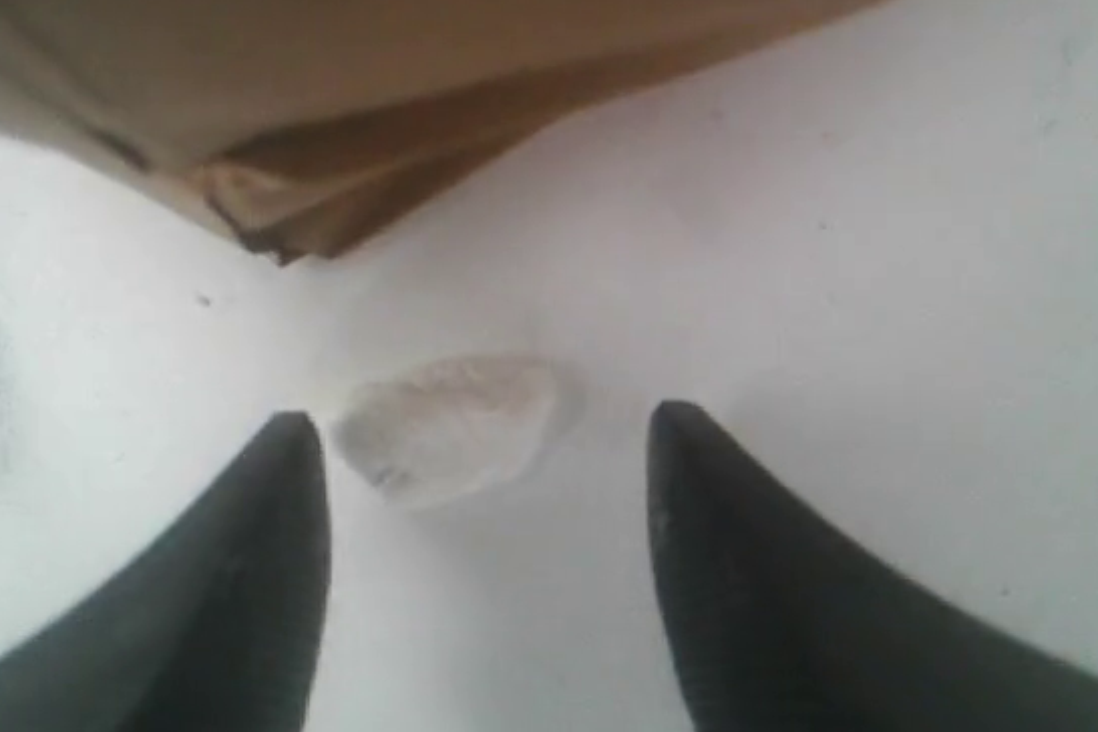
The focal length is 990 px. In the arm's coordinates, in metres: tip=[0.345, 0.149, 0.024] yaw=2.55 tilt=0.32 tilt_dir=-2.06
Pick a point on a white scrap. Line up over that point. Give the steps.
White scrap: pixel (441, 429)
Spot straight below the gripper: (464, 444)
Offset right in the image: about -0.004 m
Offset up in the image: about 0.002 m
Image right, in the arm's axes = (cos(yaw), sin(yaw)) = (cos(2.55), sin(2.55)) = (-0.830, 0.558)
Image up, in the arm's axes = (-sin(yaw), cos(yaw)) = (-0.558, -0.830)
Move = offset right * image right + offset up * image up = -0.004 * (-0.830, 0.558) + 0.002 * (-0.558, -0.830) = (0.002, -0.004) m
Target = tip + move = (0.345, 0.149) + (0.002, -0.004) = (0.347, 0.145) m
Length of the move = sqrt(0.002^2 + (-0.004)^2) = 0.004 m
Lined up already (within 0.02 m)? 0.004 < 0.02, so yes
